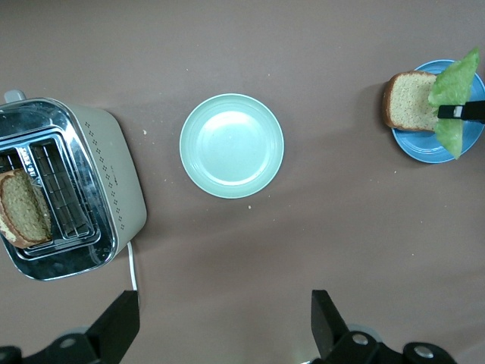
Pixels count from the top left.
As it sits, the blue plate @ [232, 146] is 0.018 m tall.
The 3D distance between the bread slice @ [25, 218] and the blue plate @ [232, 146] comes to 0.350 m.
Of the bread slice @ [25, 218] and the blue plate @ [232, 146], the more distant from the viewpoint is the blue plate.
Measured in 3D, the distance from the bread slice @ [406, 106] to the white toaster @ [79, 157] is 0.559 m.
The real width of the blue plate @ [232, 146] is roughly 0.199 m.
